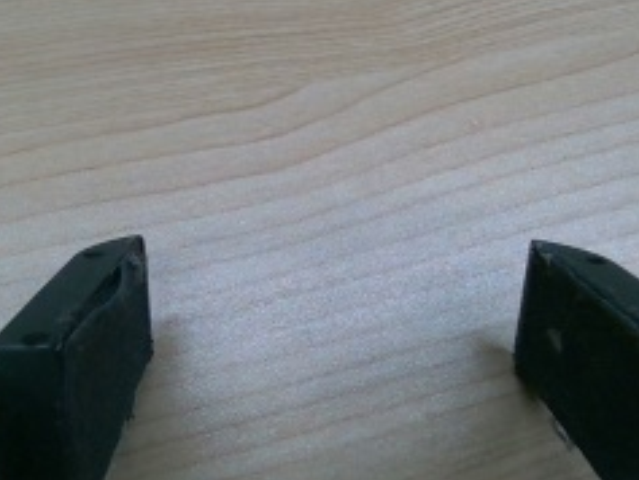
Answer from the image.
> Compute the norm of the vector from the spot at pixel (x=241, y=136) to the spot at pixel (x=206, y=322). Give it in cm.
4.5
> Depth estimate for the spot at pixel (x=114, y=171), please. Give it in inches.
4.9
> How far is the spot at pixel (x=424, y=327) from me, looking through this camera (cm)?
11.1
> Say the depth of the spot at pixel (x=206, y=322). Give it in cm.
10.8
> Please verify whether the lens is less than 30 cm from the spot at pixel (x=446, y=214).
Yes.
